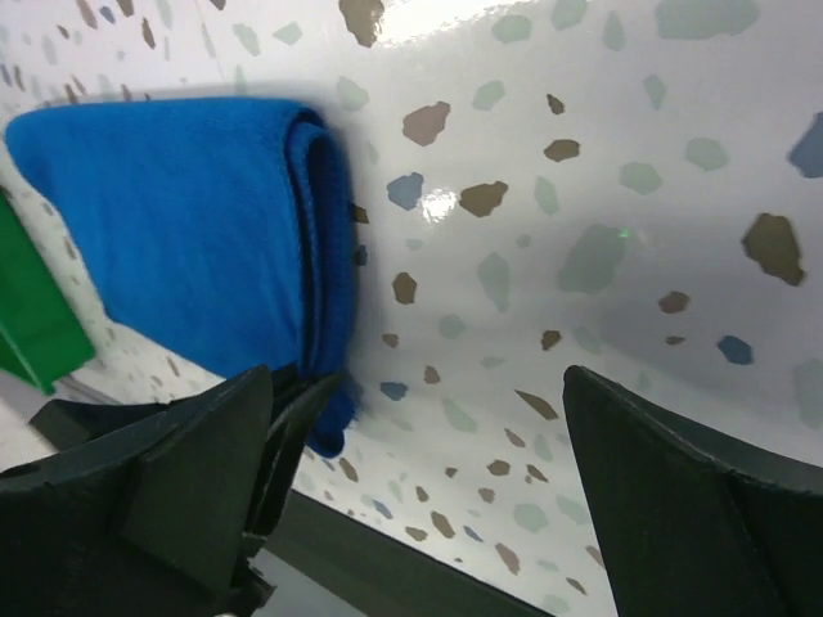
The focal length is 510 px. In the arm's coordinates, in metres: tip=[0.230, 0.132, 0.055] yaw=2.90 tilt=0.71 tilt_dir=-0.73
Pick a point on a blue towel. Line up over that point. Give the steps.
Blue towel: pixel (203, 206)
Where the gripper would land: (500, 307)
Error right in the picture: about -0.160 m
Error up in the picture: about 0.007 m
Picture right, in the arm's axes = (cos(yaw), sin(yaw)) = (cos(2.90), sin(2.90)) = (-0.971, 0.239)
Picture up, in the arm's axes = (-sin(yaw), cos(yaw)) = (-0.239, -0.971)
Move = error right * picture right + error up * picture up = -0.160 * (-0.971, 0.239) + 0.007 * (-0.239, -0.971) = (0.154, -0.045) m
Goal = tip + move = (0.230, 0.132) + (0.154, -0.045) = (0.384, 0.087) m
Length of the move = sqrt(0.154^2 + (-0.045)^2) = 0.160 m
Lined up before the move (within 0.02 m)? 0.160 >= 0.02, so no
